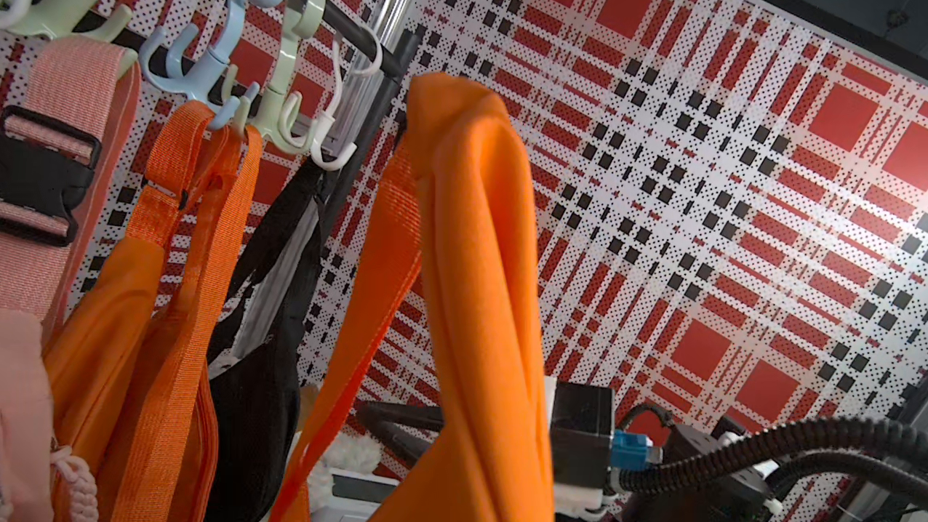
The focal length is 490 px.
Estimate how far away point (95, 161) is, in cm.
29.6
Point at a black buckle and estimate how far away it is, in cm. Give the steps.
Pixel: (35, 182)
Opposite edges: (18, 236), (56, 119)
Apparent size = √((56 − 18)² + (236 − 119)²) = 123 px
Real size ≈ 6.7 cm
Depth = focal length × real size / apparent size = 490 × 6.7 / 123 = 26.7 cm
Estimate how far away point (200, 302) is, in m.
0.386
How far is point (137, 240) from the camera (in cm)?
37.9
